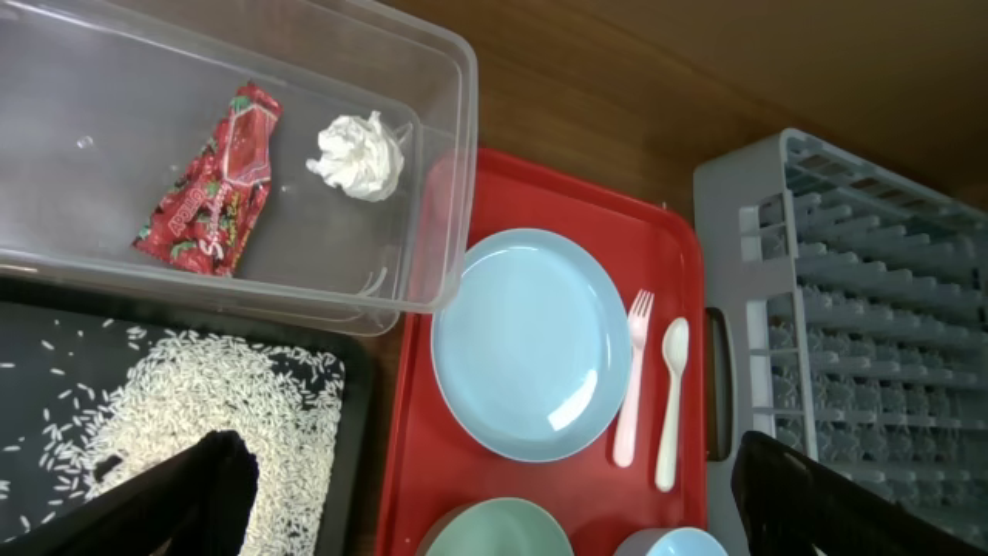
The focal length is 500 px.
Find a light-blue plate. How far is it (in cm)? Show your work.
Position in the image: (530, 331)
Opposite edges: (483, 446), (583, 251)
Size in the image = √((583 - 483)² + (446 - 251)²) = 219 px
Actual size ≈ 18.2 cm
Distance from the camera = focal length × actual size / size in the image = 500 × 18.2 / 219 = 41.6 cm
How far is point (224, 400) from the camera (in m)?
0.309
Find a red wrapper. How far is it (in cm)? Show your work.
Position in the image: (193, 233)
Opposite edges: (190, 163), (261, 209)
Size in the image = √((261 - 190)² + (209 - 163)²) = 85 px
Actual size ≈ 5.2 cm
Distance from the camera = focal length × actual size / size in the image = 500 × 5.2 / 85 = 30.6 cm
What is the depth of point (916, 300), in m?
0.640
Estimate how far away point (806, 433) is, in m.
0.407
